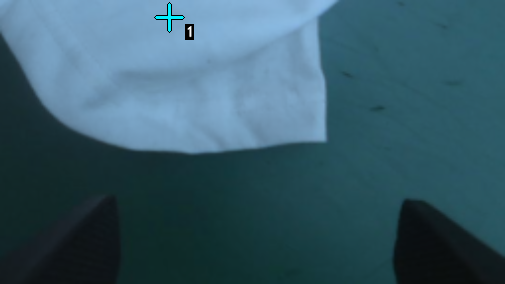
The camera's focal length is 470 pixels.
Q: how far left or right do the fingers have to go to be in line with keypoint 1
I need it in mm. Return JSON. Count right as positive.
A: {"right_mm": -32}
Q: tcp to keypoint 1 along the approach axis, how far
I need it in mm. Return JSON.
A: {"result_mm": 67}
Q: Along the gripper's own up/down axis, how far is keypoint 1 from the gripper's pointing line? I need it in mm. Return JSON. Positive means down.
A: {"down_mm": -44}
